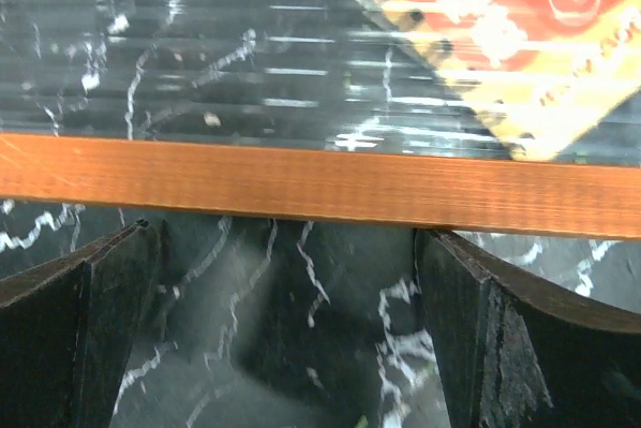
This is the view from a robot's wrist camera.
[INFO] forward distance from fingertips along the tool axis to the orange notebook at [548, 6]: 0.053 m
[INFO] the orange notebook at [548, 6] horizontal side vs hand: Right
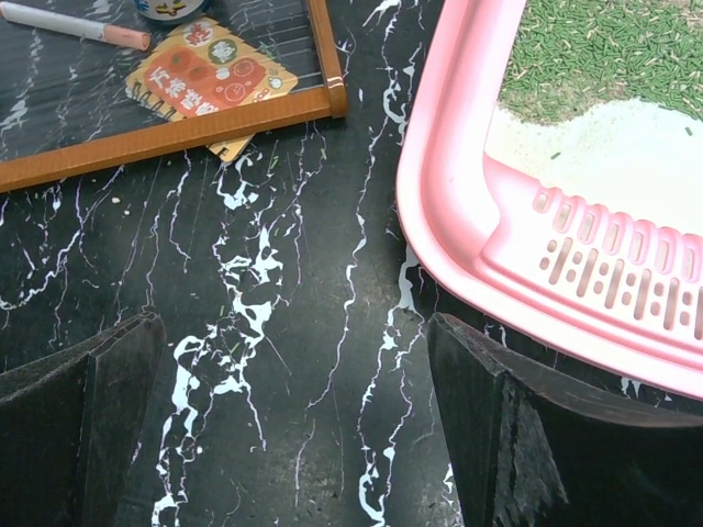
[INFO] forward distance from fingertips along the tool axis to the pen at [71, 26]: 0.306 m
[INFO] the pen at [71, 26] horizontal side vs hand: Left
